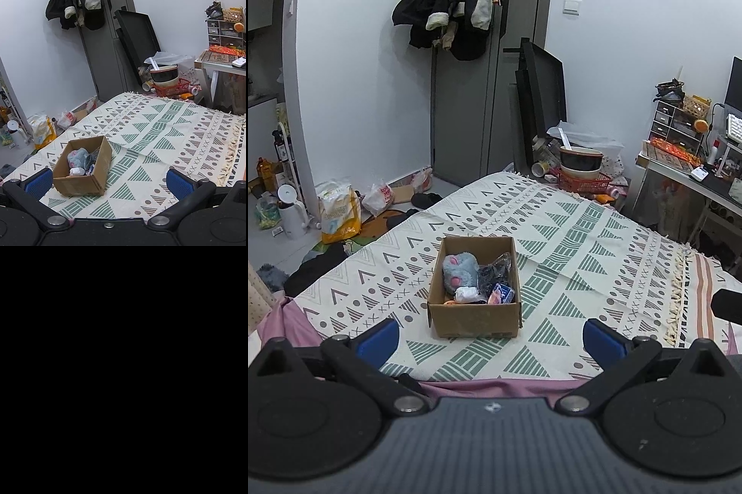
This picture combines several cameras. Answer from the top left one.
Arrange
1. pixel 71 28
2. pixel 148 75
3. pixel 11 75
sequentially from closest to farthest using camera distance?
pixel 148 75 → pixel 11 75 → pixel 71 28

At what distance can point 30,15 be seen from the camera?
4.084 ft

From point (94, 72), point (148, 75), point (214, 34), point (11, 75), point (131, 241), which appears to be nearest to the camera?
point (131, 241)

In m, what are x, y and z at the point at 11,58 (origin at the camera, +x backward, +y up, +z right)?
(-1.258, 0.575, -0.969)

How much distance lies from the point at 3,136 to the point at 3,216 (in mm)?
2100

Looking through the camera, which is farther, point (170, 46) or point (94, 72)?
point (94, 72)

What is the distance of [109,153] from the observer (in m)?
0.613

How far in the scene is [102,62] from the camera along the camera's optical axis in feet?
5.867

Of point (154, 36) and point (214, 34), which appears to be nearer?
point (214, 34)

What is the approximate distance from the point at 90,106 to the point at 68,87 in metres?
0.326

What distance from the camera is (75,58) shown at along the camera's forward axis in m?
1.768

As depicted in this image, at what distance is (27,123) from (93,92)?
878 millimetres

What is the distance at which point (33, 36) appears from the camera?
4.426ft

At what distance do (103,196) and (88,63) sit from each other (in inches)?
67.20

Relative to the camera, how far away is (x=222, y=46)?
834 millimetres

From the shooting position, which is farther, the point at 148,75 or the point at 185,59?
the point at 148,75

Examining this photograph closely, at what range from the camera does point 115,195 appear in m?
0.495

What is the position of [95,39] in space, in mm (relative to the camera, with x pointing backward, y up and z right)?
(-1655, 855, -269)

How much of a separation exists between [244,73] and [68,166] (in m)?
0.794

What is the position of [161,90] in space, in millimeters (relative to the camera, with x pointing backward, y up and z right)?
(-927, 173, 206)

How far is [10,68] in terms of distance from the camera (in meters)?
1.274

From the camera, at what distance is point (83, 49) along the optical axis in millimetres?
1812

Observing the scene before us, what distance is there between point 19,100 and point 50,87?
0.346 metres
